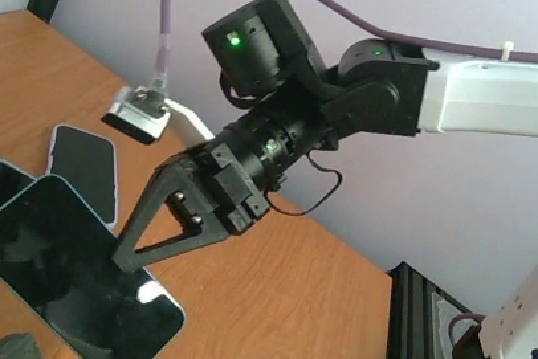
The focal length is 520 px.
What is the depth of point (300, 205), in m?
0.879
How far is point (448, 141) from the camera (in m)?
0.777
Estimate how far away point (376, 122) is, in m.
0.381
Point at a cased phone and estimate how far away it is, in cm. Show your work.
Position in the image: (73, 281)
Opposite edges: (7, 204), (156, 353)
Apparent span = sqrt((156 - 7)^2 + (353 - 204)^2) = 211 px
Physical span: about 14.2 cm
Depth = focal length * physical span / apparent span = 520 * 14.2 / 211 = 35.0 cm
